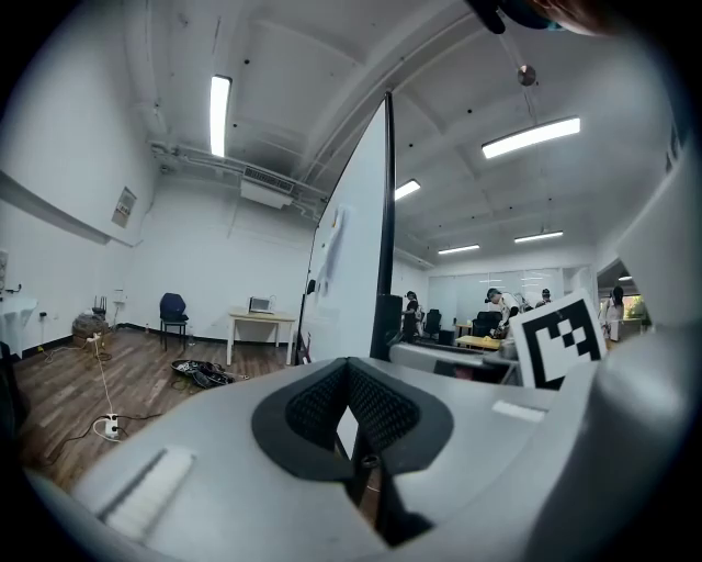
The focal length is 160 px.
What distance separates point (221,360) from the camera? 184 cm
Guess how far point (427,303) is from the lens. 556 cm
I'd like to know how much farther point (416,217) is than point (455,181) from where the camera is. 161 cm
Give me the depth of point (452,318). 472 cm
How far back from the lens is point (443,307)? 504 cm
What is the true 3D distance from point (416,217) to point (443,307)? 306 cm
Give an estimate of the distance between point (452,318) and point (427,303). 106 cm
